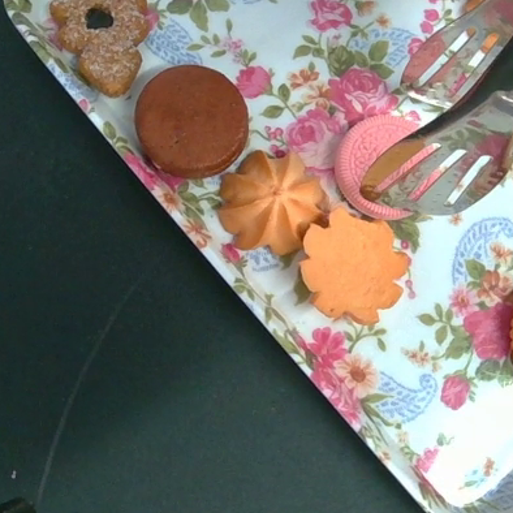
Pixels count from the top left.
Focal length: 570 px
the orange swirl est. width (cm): 4
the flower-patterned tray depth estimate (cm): 23
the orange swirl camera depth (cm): 22
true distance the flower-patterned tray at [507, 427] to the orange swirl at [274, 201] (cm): 13
